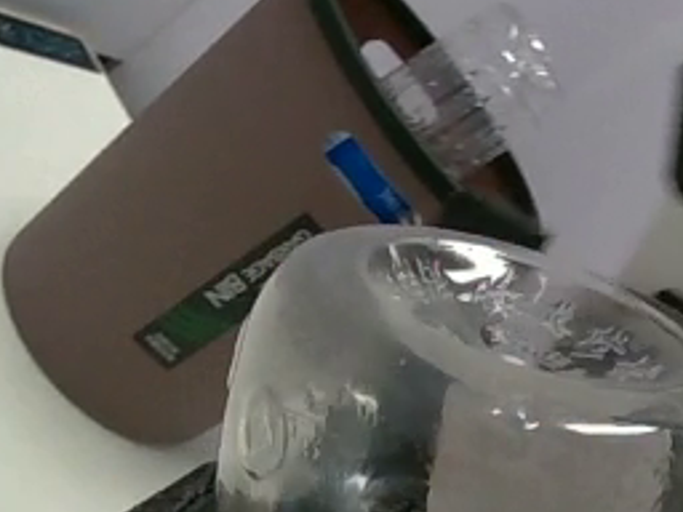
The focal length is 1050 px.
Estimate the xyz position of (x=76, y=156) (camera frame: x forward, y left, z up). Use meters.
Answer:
(0.752, 0.175, 0.065)

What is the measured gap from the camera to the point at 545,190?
0.769 meters

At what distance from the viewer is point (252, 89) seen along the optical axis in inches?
20.60

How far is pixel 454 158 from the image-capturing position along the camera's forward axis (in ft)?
1.723

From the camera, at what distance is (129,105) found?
36.17 inches

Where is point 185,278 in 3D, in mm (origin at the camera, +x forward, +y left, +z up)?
(548, 77, -13)

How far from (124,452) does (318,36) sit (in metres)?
0.255

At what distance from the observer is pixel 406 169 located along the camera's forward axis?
0.495 meters

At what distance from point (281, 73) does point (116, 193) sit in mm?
115

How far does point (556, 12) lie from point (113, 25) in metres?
0.346

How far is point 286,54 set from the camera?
0.513 m

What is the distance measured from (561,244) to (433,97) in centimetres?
27.4

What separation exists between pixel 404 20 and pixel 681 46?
0.220 m

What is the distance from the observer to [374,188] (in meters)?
0.504

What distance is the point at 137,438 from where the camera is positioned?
0.609 meters

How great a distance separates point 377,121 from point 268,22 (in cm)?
7.9

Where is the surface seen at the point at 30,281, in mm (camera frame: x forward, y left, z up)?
(595, 164, -15)

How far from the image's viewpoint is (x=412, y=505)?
114 millimetres
